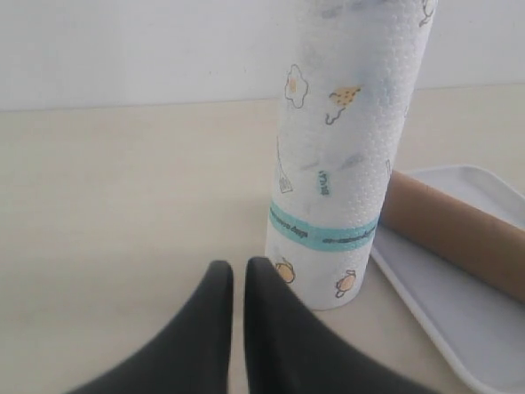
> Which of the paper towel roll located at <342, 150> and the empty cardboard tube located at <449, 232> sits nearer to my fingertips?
The answer is the paper towel roll.
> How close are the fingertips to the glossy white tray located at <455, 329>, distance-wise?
My estimate: 26.7 cm.
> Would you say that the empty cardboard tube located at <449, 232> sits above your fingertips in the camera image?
Yes.
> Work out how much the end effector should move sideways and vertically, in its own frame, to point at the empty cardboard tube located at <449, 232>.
It's 17.2 cm right and 8.5 cm down.
